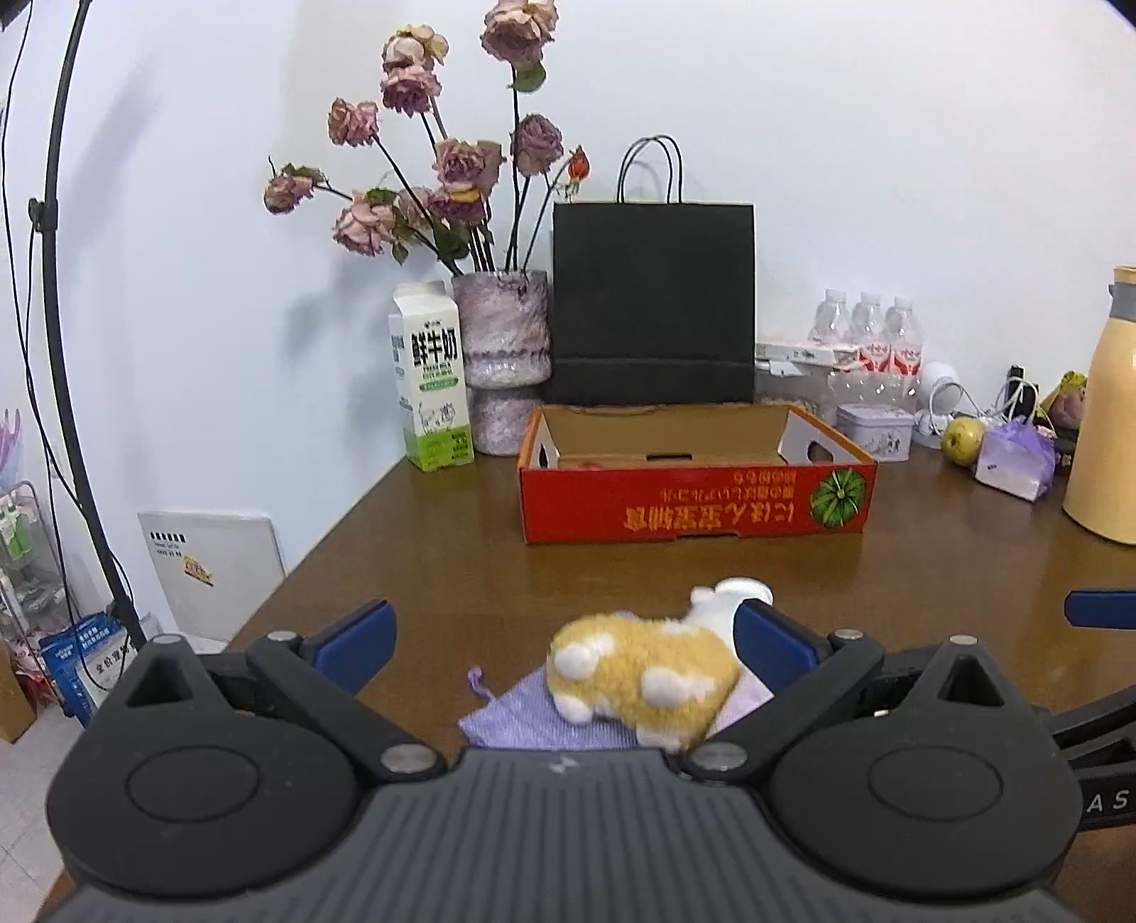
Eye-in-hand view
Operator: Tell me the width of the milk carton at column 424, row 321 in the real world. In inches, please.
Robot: approximately 3.3 inches
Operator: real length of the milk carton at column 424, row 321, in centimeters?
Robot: approximately 23.6 centimeters
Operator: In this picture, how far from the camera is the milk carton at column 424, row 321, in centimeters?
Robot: approximately 60.4 centimeters
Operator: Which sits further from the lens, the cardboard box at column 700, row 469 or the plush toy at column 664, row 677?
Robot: the cardboard box
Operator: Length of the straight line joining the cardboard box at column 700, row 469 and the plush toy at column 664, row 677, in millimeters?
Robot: approximately 242 millimeters
